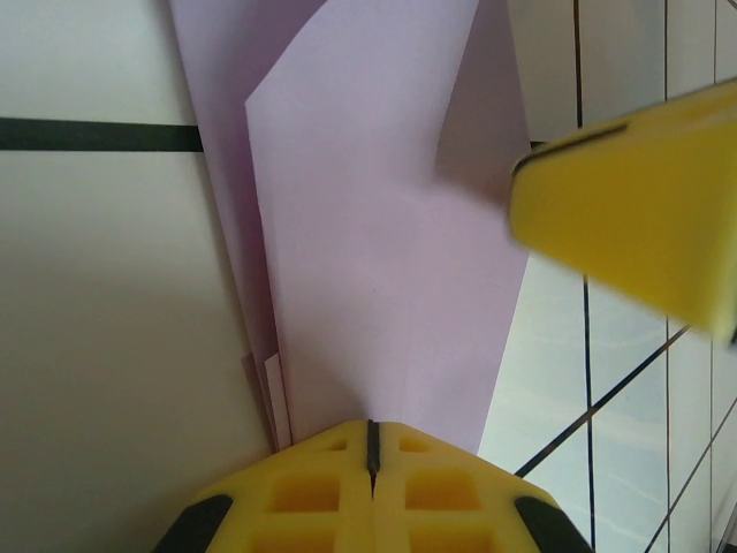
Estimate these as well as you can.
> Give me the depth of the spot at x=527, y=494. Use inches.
The spot at x=527, y=494 sits about 2.5 inches away.
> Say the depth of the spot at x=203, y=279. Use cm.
The depth is 7.3 centimeters.
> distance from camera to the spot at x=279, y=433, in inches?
Roughly 3.3 inches from the viewpoint.
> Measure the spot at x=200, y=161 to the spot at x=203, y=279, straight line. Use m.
Best guess: 0.019 meters.
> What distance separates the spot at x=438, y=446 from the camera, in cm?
The camera is 7.9 centimeters from the spot at x=438, y=446.
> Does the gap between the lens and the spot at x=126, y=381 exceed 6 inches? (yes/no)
no
